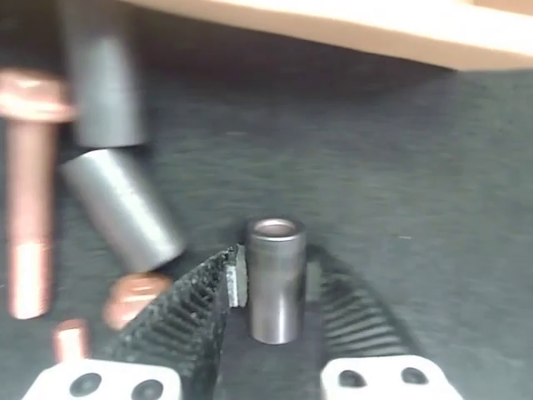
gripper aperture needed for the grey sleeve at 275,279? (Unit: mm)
16 millimetres
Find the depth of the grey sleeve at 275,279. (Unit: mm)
107 millimetres
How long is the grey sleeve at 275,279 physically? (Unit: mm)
39 millimetres
